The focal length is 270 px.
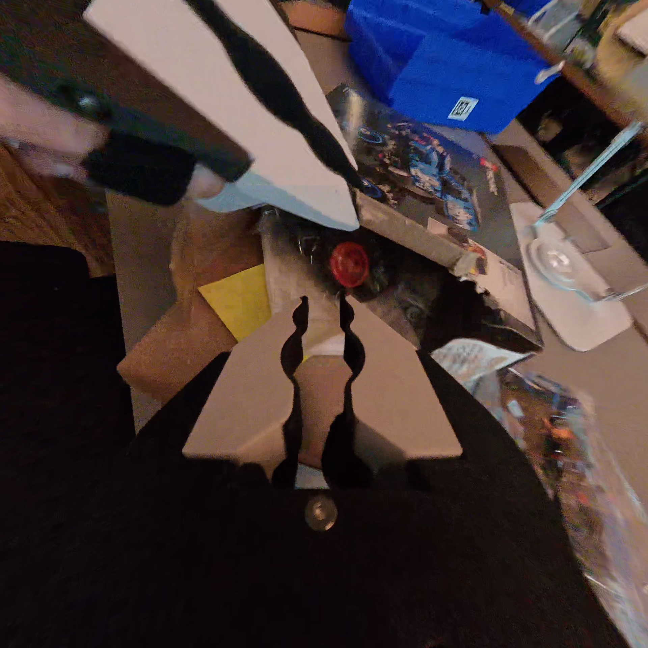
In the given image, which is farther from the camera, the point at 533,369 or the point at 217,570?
the point at 533,369

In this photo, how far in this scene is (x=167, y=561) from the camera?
4.3 centimetres

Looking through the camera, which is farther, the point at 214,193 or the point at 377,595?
the point at 214,193

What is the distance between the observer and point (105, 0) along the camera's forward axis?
0.189ft

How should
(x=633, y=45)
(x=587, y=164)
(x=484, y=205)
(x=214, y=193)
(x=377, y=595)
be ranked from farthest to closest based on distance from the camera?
(x=587, y=164) > (x=633, y=45) > (x=484, y=205) > (x=214, y=193) > (x=377, y=595)

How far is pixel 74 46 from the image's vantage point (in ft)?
0.174

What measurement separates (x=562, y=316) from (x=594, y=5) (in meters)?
2.032

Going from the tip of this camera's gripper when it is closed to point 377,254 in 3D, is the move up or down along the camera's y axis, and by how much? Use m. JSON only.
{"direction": "up", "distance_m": 0.026}

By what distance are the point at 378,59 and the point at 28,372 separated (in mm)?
552

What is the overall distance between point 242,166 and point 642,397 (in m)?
0.470

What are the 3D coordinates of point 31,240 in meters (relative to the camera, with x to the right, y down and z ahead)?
(-0.577, -0.164, 0.536)

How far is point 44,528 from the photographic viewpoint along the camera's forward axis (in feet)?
0.449

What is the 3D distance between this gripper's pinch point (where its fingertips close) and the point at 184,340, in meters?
0.092

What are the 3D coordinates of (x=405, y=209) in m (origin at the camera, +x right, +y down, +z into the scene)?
(0.048, -0.067, 0.160)

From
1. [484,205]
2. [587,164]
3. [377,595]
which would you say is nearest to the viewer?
[377,595]

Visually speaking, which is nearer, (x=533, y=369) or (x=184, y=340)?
(x=184, y=340)

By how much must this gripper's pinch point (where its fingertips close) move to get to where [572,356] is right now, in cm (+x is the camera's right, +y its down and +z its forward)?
(27.9, 5.2, 15.3)

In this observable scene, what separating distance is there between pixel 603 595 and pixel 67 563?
11.37 inches

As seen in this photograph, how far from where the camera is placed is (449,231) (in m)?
0.165

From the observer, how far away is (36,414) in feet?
0.503

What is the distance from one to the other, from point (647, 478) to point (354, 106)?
43.5 cm

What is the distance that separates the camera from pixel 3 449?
14.4 centimetres

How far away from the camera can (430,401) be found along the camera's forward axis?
76 mm

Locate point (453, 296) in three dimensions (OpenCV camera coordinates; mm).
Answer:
(72, -15, 151)

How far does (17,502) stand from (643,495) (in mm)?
468

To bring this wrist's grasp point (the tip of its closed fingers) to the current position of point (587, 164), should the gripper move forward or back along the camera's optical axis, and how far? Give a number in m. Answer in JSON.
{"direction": "forward", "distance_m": 2.468}

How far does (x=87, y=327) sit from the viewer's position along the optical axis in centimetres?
18.9
